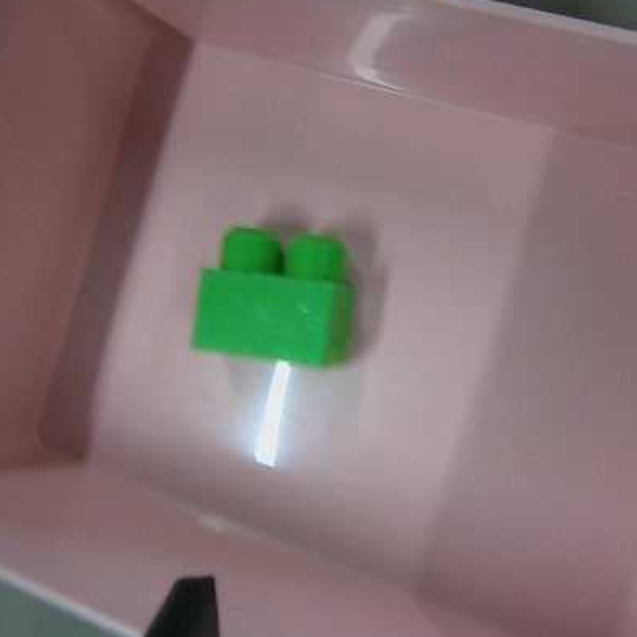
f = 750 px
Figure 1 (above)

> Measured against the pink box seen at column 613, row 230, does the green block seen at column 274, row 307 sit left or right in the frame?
left
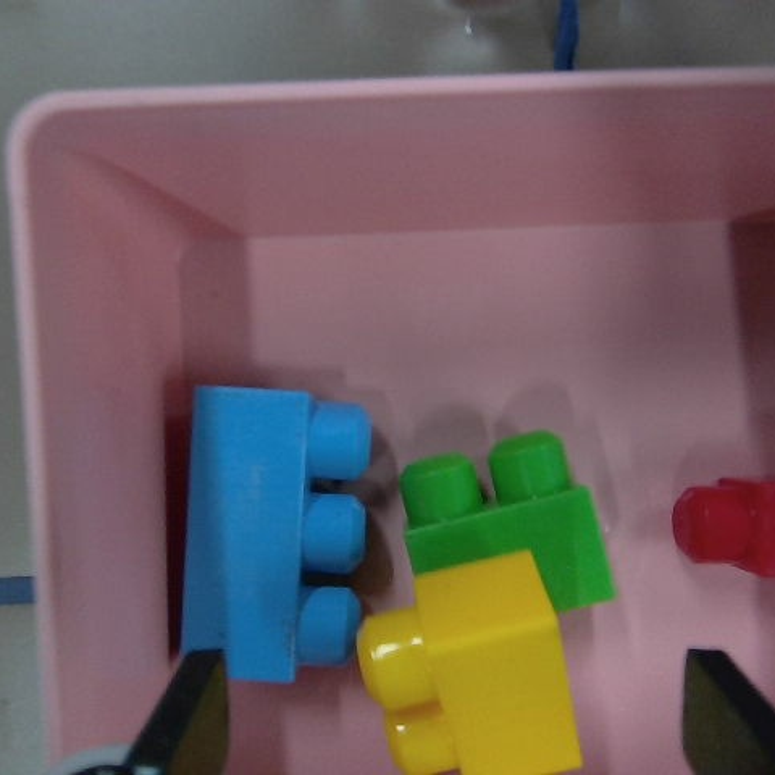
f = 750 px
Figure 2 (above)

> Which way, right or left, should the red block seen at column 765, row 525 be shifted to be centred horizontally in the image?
left
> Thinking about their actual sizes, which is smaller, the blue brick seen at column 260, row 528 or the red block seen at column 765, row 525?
the red block
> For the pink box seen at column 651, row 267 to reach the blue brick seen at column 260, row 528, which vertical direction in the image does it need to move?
down
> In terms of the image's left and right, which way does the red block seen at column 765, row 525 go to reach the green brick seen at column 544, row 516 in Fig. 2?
left
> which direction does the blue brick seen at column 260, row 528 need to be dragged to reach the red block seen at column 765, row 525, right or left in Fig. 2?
right
